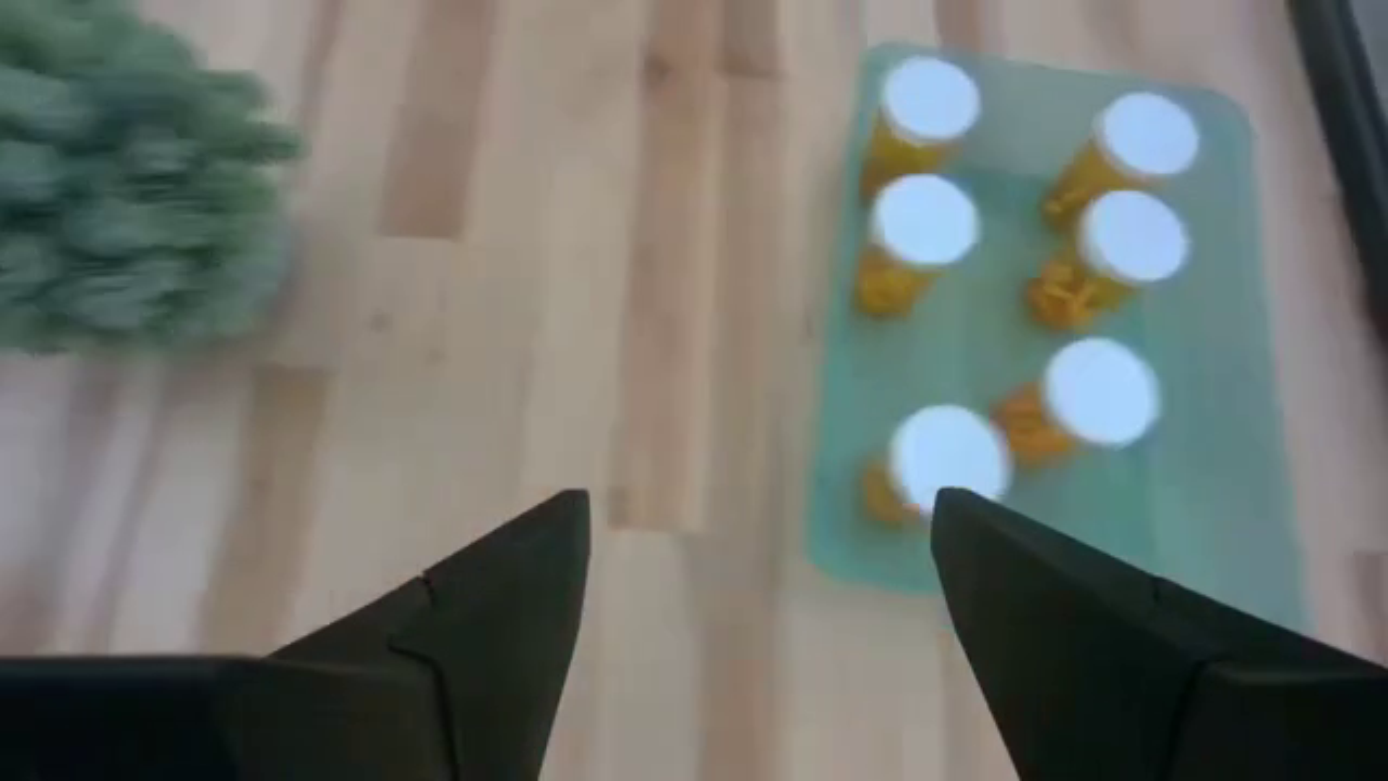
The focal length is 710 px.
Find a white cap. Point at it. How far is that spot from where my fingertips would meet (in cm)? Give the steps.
Where the fingertips would meet: at (762, 513), depth: about 10.9 cm
White cap: at (1100, 393), depth: about 29.1 cm
Ahead = object depth - fingertip depth = 29.1 - 10.9 = 18.2 cm
Right of the fingertips: about 15.8 cm
Down from the fingertips: about -1.8 cm
Total distance = sqrt(ahead^2 + right^2 + down^2) = sqrt(18.2^2 + 15.8^2 + (-1.8)^2) = 24.2 cm
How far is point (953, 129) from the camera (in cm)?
33.0
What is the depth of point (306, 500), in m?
0.330
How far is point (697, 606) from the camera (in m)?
0.325
